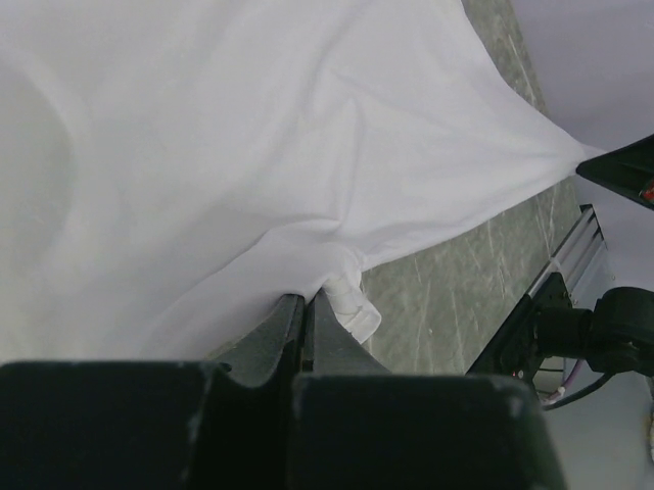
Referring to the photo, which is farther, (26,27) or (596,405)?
(596,405)

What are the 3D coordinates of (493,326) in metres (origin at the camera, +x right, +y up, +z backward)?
(0.201, -0.095, -0.479)

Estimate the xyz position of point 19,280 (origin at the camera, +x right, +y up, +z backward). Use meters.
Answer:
(-0.169, -0.018, -0.218)

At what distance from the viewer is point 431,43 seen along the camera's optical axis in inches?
17.72

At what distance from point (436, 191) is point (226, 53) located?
230mm

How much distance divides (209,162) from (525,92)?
507 millimetres

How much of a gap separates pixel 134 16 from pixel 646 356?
55.8 centimetres

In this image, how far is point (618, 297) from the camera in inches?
17.49

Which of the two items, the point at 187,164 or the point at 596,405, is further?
the point at 596,405

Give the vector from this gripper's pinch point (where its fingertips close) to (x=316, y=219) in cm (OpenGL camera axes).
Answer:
(-0.2, 4.1, -18.9)

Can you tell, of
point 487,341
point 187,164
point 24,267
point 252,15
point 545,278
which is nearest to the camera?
point 24,267

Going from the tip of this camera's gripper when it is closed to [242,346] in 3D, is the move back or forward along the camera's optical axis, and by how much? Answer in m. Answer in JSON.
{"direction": "back", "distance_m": 0.060}

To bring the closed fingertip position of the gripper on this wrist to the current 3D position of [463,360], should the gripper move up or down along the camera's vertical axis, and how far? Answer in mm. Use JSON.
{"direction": "down", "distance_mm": 108}

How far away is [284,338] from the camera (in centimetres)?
9.4

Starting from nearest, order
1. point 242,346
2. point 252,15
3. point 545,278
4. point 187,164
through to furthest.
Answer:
point 242,346 → point 187,164 → point 252,15 → point 545,278

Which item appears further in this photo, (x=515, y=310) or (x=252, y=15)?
(x=515, y=310)

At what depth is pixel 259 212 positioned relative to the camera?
30.8cm

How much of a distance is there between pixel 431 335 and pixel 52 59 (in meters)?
0.383

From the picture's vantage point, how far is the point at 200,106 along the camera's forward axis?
288 millimetres

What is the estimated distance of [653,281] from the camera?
0.675m

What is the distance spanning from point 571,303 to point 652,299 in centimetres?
16.7

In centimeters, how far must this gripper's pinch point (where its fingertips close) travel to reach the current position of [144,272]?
15.4

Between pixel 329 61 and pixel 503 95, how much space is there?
21.9cm

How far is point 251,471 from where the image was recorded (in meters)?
0.058

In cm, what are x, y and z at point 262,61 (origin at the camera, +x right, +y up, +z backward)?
(-5.1, 15.1, -32.2)

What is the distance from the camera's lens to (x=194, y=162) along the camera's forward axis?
28.2cm

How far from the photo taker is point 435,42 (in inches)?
17.82
